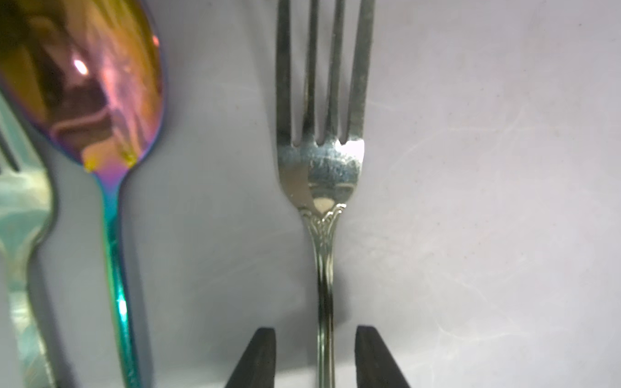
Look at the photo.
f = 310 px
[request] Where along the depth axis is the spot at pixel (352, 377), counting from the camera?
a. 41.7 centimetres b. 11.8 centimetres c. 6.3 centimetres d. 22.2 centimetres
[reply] b
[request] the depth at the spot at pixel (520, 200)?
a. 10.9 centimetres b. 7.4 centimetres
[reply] a
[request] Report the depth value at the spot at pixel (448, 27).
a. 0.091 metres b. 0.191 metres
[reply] a
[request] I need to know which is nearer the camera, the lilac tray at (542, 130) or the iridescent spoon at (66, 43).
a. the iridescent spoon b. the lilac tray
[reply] a
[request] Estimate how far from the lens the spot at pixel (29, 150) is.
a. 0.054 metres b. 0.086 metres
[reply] b
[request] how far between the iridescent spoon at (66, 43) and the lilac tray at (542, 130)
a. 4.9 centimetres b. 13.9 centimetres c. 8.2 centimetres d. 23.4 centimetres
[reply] b
